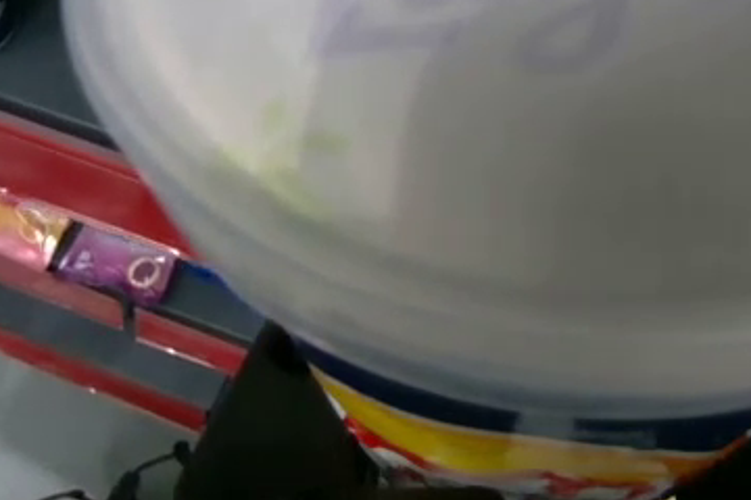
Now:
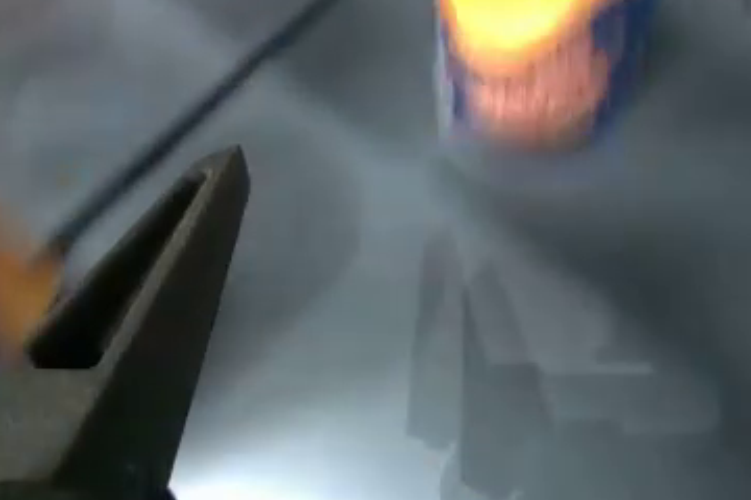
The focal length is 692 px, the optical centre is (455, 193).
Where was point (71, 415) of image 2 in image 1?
on the gripper
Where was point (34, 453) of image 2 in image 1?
on the gripper
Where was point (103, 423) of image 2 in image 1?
on the gripper
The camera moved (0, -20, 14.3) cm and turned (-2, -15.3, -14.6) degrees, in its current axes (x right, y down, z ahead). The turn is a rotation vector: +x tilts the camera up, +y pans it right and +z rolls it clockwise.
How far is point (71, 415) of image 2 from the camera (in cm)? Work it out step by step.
In image 1: it moves with the camera, so can't triangulate
Depth by eye ≈ 7.2 cm
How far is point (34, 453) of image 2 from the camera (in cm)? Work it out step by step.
In image 1: it moves with the camera, so can't triangulate
Depth by eye ≈ 6.8 cm
